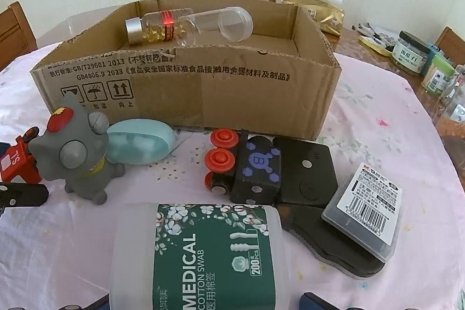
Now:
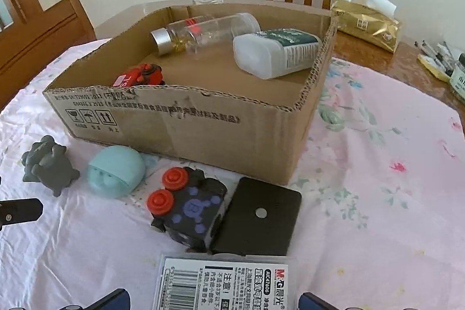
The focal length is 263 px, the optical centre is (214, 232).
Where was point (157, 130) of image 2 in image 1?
[188, 96]
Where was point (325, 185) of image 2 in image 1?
[340, 140]
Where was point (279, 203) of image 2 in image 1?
[318, 155]
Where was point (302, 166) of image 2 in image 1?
hidden
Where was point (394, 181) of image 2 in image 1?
[385, 133]
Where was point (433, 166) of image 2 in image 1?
[405, 120]
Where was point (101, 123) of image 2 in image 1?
[109, 99]
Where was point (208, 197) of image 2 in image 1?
[268, 150]
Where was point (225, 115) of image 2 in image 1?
[276, 73]
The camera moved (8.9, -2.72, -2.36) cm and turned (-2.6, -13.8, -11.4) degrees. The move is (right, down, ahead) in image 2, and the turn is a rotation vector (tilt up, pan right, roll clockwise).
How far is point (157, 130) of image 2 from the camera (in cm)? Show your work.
Same point in image 1: (188, 96)
Lens distortion: too large to triangulate
Depth by eye ≈ 19.3 cm
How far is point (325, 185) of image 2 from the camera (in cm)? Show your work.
Same point in image 1: (340, 140)
Lens distortion: too large to triangulate
Depth by eye ≈ 19.7 cm
